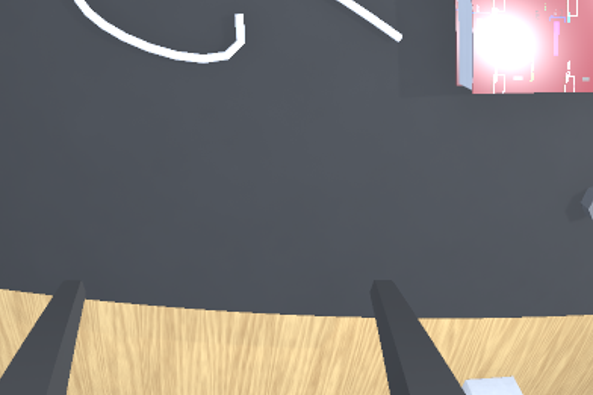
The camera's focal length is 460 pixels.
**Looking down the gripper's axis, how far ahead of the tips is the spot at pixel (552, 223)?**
0.184 metres

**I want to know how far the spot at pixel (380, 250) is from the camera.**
0.353 metres

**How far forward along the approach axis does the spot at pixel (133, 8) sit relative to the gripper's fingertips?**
0.234 metres

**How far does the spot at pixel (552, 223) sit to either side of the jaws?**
right 0.283 metres

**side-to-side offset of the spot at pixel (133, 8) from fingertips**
left 0.061 metres

